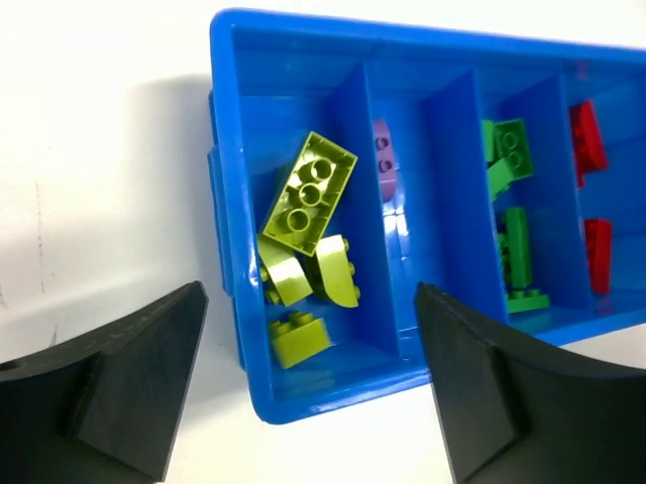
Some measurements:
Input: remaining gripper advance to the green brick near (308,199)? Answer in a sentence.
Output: Measured along the approach axis, the fingertips are short of the green brick near (308,199) by 3.3 in.
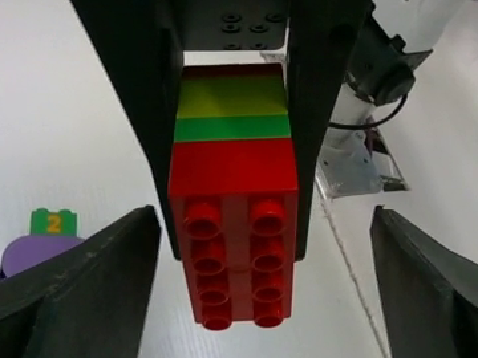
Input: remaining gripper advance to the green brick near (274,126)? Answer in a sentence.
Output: Measured along the approach axis, the fingertips are short of the green brick near (274,126) by 0.7 in.
